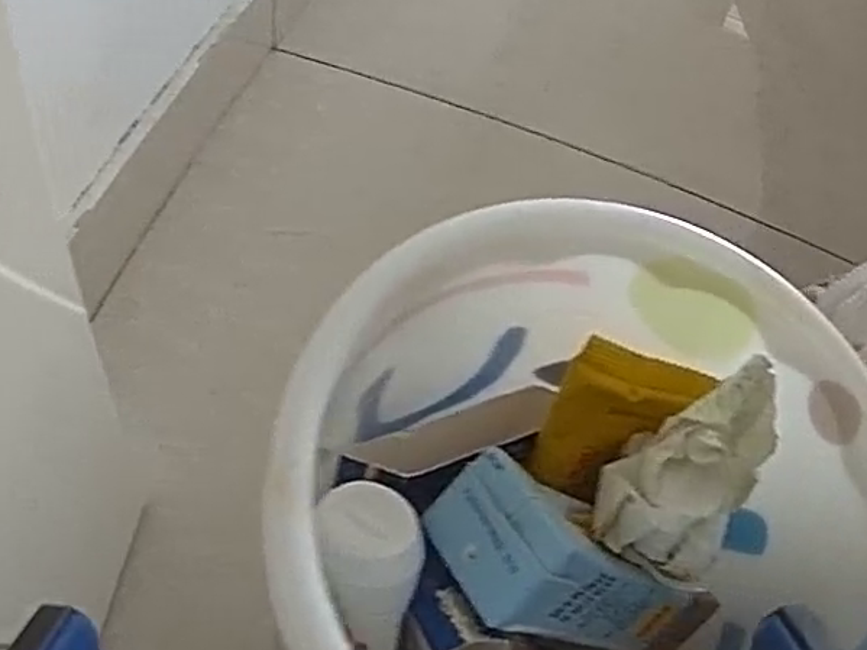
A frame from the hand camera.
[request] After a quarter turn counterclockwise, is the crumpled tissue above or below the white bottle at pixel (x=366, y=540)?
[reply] Above
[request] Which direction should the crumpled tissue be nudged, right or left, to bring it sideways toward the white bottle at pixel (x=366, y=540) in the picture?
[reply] Left
